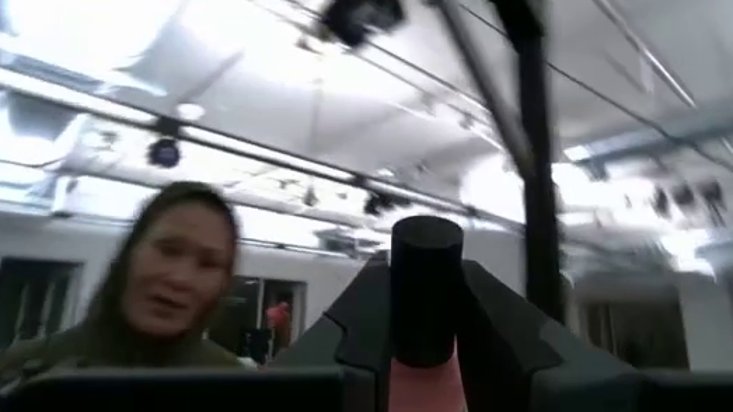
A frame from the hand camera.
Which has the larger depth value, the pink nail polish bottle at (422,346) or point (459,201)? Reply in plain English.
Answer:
Comparing how far the pink nail polish bottle at (422,346) and point (459,201) are from the camera, the farther is point (459,201).
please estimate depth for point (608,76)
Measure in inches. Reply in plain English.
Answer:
From where the picture was taken, point (608,76) is about 114.0 in away.
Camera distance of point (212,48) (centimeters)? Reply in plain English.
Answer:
The z-distance from the camera to point (212,48) is 272.8 cm.
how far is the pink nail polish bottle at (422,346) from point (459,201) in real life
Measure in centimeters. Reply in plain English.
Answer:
Point (459,201) and the pink nail polish bottle at (422,346) sit about 452.7 cm from each other.
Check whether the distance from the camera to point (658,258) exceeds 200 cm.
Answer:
Yes
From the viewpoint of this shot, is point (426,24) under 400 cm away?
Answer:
Yes
